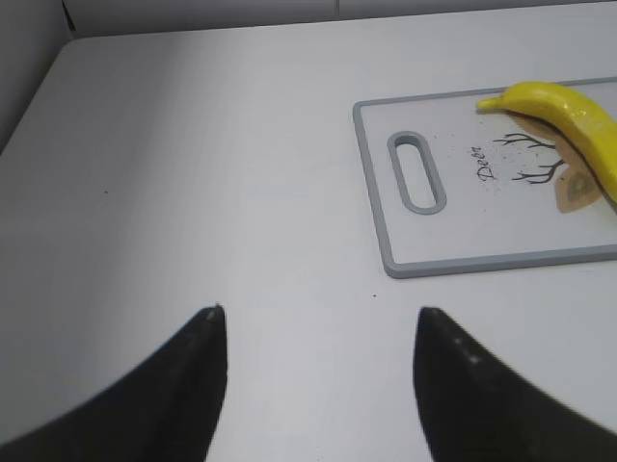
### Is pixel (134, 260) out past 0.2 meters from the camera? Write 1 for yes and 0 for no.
1

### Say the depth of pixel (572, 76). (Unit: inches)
Roughly 21.2 inches from the viewpoint.

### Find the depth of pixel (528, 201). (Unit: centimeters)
Approximately 42.4 centimeters.

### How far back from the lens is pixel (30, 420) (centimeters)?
Roughly 32.9 centimeters from the viewpoint.

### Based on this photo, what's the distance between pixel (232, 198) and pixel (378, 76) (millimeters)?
I'd say 243 millimeters.

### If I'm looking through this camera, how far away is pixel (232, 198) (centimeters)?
I'd say 45.3 centimeters.

